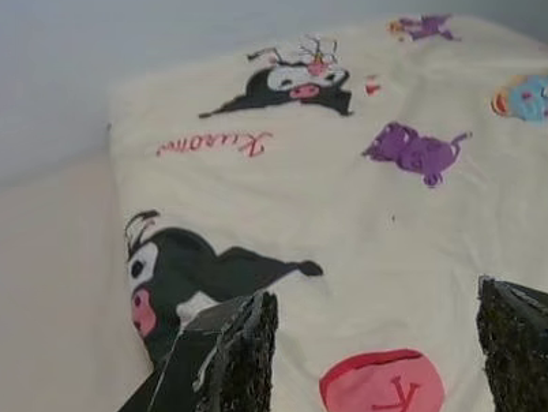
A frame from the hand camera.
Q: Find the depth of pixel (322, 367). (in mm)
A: 338mm
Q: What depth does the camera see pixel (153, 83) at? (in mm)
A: 882mm
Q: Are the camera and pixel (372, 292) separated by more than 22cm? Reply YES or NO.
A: YES
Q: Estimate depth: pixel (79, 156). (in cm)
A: 90.1cm
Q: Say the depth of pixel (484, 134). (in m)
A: 0.575m
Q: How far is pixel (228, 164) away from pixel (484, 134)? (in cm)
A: 28.1cm
